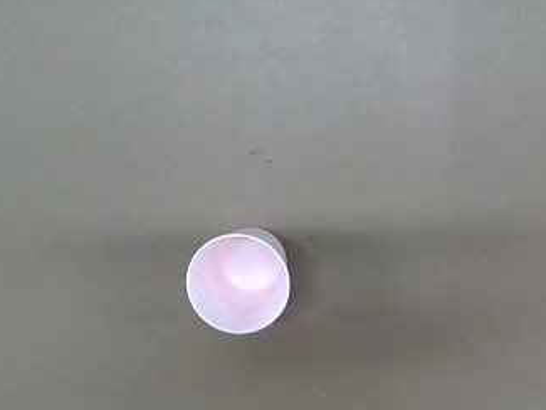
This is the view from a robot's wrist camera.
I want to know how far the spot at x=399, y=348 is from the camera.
Its depth is about 57.2 cm.
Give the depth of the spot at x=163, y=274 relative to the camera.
Maybe 58.3 cm.
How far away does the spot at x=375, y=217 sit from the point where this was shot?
It's about 55.7 cm away.
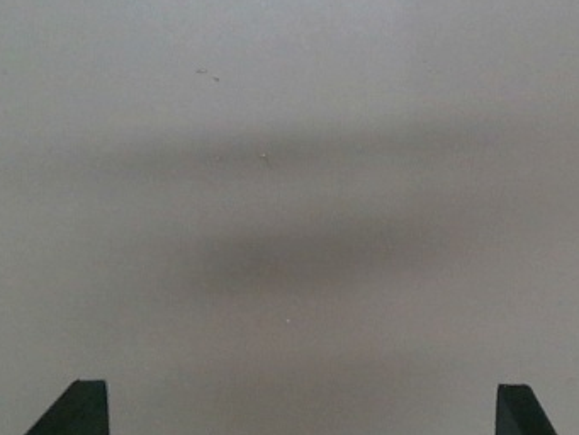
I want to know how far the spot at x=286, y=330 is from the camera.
Its depth is about 58.7 cm.
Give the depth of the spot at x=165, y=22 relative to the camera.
Maybe 50.9 cm.
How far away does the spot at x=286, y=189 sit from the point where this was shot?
It's about 54.9 cm away.
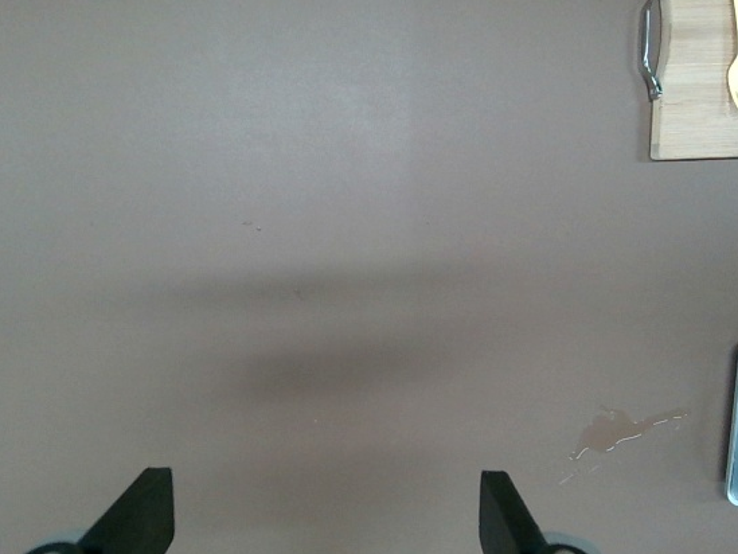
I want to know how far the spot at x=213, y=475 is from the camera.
Its depth is about 56.8 cm.
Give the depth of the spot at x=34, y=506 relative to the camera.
Maybe 55.6 cm.
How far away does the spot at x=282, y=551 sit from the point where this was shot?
It's about 59.3 cm away.
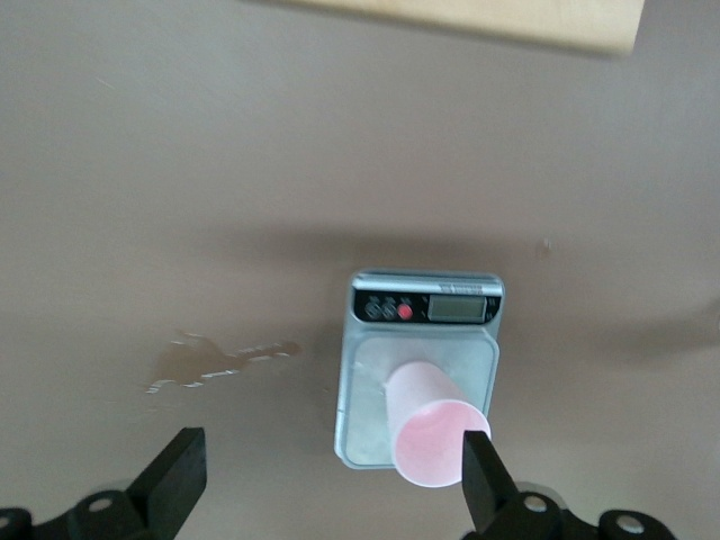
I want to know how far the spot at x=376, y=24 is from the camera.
Its depth is about 34.2 cm.
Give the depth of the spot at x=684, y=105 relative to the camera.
Maybe 40.1 cm.
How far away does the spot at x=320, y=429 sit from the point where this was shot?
It's about 45.1 cm away.
